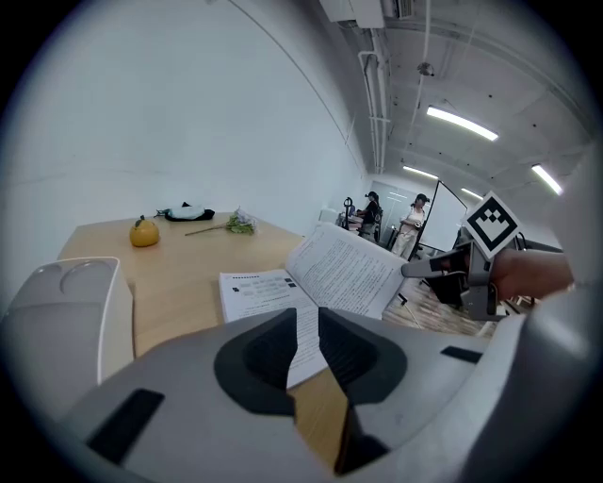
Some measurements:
At what distance from the camera does pixel (x=325, y=240) appear?
(a) 0.04 m
(b) 0.08 m
(c) 0.17 m
(d) 0.36 m
(d)
How far is pixel (x=263, y=212) from where the picture was taken?
(a) 0.52 m
(b) 1.25 m
(c) 0.34 m
(d) 0.81 m
(b)
How far does pixel (x=424, y=171) lie from the point of view of this shot?
(a) 5.87 m
(b) 3.89 m
(c) 2.57 m
(b)
I'm wondering how far pixel (x=248, y=297) is from pixel (x=325, y=240).
(a) 0.36 m
(b) 0.22 m
(b)
For pixel (x=310, y=169) and pixel (x=248, y=297), how much farther from the camera is the first?
(a) 2.42 m
(b) 0.81 m
(c) 0.47 m
(d) 1.40 m
(d)
